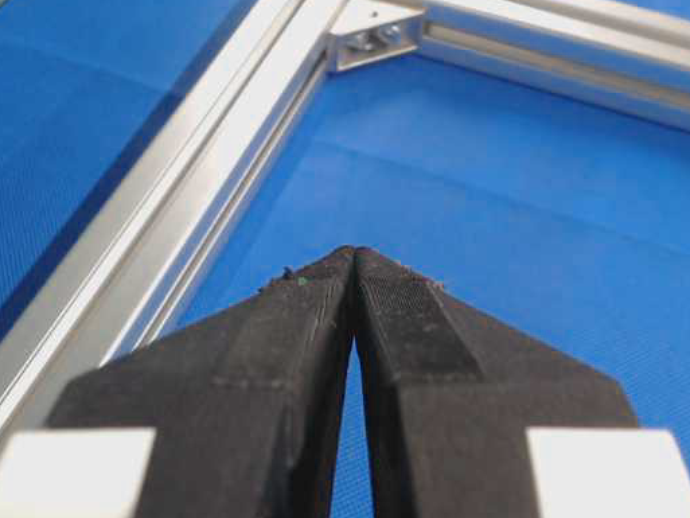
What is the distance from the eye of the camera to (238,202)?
0.285 m

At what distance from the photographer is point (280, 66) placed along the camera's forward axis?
0.297 metres

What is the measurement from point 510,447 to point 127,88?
0.288 m

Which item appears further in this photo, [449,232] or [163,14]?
[163,14]

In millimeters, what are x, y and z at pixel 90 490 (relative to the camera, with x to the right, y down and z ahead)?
(-19, 17, 65)

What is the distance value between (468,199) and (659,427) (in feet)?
0.326

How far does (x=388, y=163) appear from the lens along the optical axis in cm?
31.2

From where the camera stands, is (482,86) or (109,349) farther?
(482,86)

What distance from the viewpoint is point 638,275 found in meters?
0.288

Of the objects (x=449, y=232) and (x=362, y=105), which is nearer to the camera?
(x=449, y=232)

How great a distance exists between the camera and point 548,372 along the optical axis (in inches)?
3.14

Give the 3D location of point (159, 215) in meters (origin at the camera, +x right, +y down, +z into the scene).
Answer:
(-0.056, -0.013, 0.260)

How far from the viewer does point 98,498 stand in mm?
64

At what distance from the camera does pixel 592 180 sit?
31.3 cm

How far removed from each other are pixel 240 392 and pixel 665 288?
0.241 metres

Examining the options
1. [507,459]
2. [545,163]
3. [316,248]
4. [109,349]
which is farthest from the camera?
[545,163]

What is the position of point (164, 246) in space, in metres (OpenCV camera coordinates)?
(-0.053, -0.004, 0.250)

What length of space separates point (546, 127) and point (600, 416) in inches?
10.69

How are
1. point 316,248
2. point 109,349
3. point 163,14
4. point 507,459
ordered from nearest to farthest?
point 507,459 → point 109,349 → point 316,248 → point 163,14

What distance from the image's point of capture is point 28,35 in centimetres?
34.3

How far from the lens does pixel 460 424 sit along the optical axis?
71 millimetres

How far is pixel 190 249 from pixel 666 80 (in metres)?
0.189

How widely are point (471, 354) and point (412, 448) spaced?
0.020 metres
